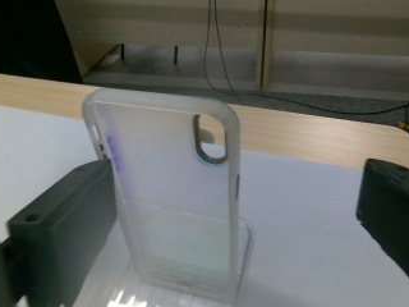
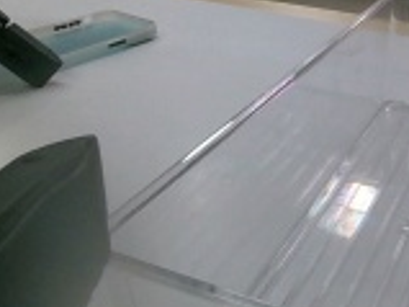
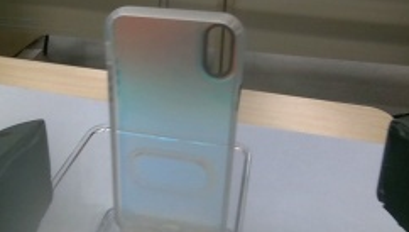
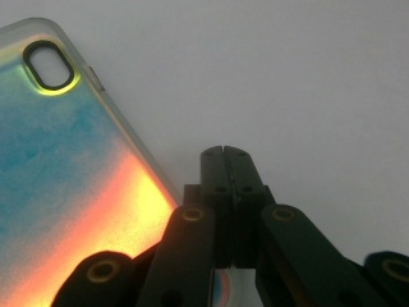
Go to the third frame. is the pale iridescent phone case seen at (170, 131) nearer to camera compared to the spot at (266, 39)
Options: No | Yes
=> Yes
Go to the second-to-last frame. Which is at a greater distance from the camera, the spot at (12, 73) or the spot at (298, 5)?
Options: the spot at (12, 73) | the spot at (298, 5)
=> the spot at (298, 5)
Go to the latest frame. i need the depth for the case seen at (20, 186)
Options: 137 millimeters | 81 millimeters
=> 81 millimeters
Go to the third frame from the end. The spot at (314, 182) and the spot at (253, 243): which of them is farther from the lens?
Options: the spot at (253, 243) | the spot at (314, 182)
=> the spot at (314, 182)
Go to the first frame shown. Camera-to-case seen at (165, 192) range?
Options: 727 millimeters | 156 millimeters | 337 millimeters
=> 156 millimeters
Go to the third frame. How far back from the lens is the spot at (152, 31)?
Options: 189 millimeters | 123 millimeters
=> 189 millimeters
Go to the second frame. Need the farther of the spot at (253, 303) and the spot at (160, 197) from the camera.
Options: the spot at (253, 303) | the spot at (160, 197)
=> the spot at (160, 197)
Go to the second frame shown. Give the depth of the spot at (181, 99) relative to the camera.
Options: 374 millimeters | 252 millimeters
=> 374 millimeters
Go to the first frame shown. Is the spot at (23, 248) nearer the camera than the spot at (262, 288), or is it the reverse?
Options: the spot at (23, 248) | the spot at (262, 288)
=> the spot at (23, 248)
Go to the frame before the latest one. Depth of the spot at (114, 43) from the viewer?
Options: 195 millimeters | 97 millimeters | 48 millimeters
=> 195 millimeters
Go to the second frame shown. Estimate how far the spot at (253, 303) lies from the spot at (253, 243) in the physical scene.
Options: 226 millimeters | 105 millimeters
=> 105 millimeters
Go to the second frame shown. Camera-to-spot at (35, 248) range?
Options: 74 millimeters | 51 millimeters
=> 74 millimeters
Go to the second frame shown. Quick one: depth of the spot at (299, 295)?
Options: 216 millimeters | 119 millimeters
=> 216 millimeters
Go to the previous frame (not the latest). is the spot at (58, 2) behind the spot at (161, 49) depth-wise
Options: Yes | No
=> Yes
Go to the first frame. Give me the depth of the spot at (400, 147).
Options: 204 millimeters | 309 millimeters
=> 309 millimeters
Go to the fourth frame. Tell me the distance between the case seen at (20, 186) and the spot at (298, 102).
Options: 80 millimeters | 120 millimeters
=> 120 millimeters
